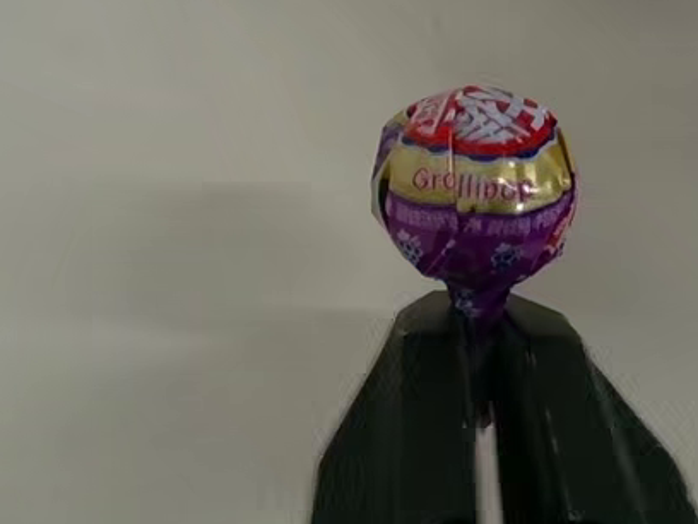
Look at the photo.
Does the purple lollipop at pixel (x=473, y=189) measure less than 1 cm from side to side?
no
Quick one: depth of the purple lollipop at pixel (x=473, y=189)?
8 cm
